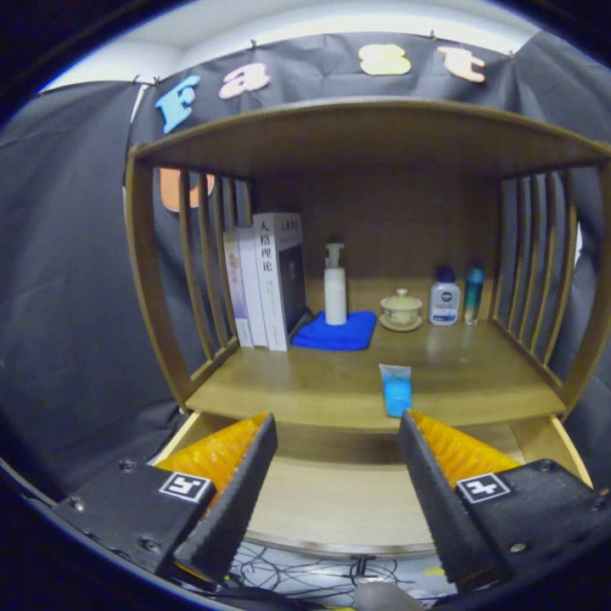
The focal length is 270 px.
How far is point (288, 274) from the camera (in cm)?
48.6
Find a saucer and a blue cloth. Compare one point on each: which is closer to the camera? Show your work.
Saucer: pixel (383, 321), depth ≈ 56.5 cm
Blue cloth: pixel (319, 336), depth ≈ 49.5 cm
Comparison: 49.5 < 56.5
Closer: blue cloth
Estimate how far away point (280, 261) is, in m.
0.442
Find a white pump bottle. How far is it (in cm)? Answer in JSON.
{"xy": [333, 272], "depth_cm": 53.9}
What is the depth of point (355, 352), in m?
0.469
